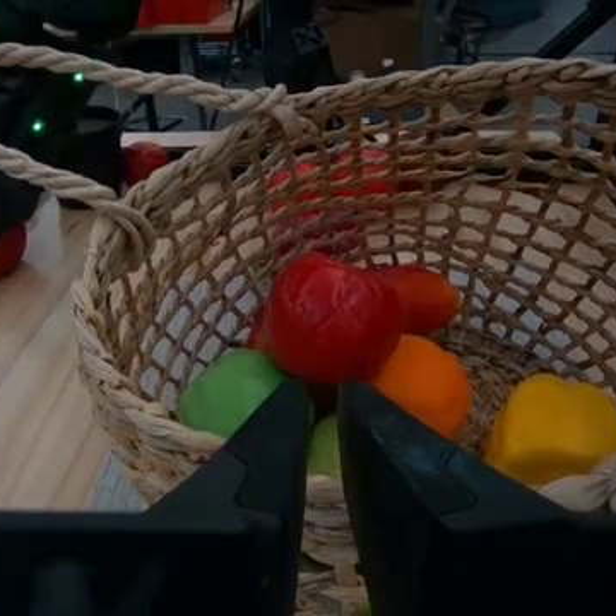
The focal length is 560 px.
> whats the distance gripper tips -> the yellow pepper
(Unit: centimetres) Number only.
23.4
> Are your fingers closer to the green mango seen at (231,387) or the basket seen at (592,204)?
green mango
